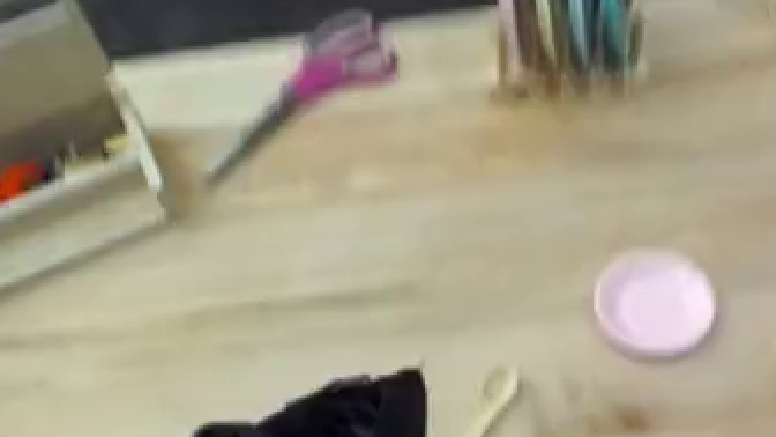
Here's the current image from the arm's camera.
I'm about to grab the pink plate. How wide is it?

7.9 cm or so.

